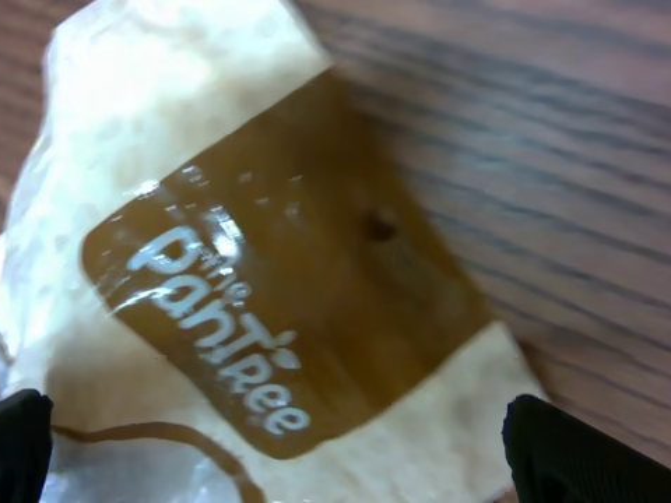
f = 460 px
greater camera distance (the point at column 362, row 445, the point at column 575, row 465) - The point at column 362, row 445
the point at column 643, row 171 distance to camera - 113 mm
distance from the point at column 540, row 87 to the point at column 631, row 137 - 24 mm
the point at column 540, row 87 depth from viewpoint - 112 mm
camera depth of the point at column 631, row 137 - 112 mm
